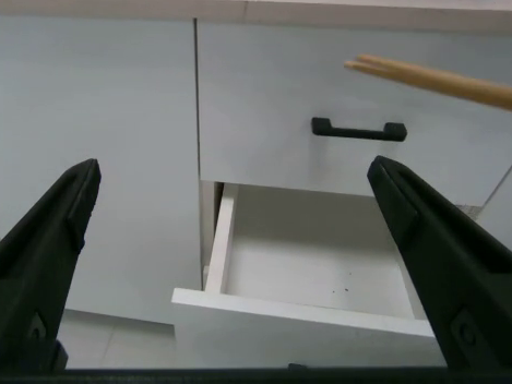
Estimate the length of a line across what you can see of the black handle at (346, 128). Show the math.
Real size ~ 10.5 cm
Edges: (311, 126), (407, 132)
Size in pixels = sqrt((407 - 311)**2 + (132 - 126)**2) = 96 px
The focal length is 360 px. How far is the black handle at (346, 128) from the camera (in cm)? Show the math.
Depth = focal length * real size / size in pixels = 360 * 10.5 / 96 = 39.4 cm
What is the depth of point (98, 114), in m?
0.450
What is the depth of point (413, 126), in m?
0.406
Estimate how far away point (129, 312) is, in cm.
76.7
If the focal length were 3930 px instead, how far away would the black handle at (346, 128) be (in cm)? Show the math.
Depth = focal length * real size / size in pixels = 3930 * 10.5 / 96 = 429.8 cm
